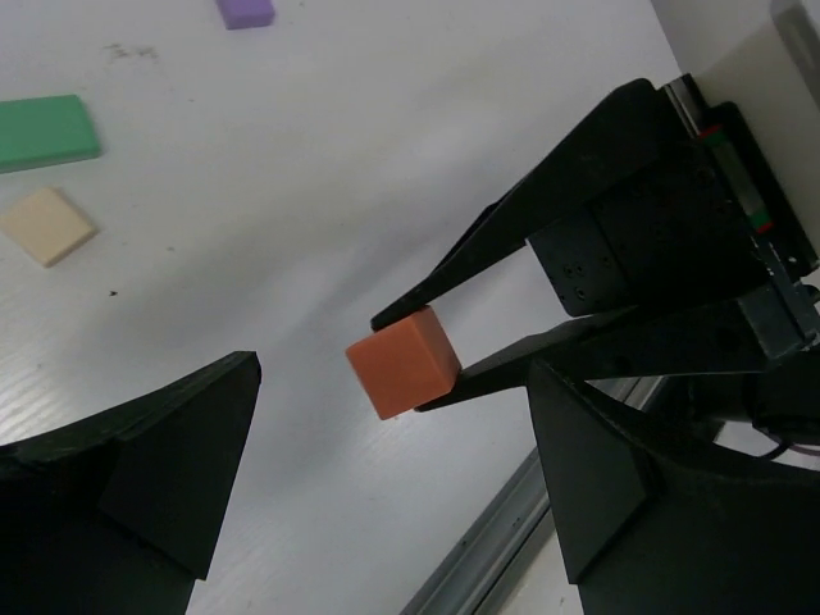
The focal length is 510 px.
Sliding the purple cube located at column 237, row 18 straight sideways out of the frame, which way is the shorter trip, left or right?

left

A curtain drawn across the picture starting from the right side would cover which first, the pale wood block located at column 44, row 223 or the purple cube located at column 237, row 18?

the purple cube

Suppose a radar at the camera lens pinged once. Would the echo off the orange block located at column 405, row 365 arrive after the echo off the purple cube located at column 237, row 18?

no

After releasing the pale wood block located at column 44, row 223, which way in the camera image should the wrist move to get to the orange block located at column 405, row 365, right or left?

right

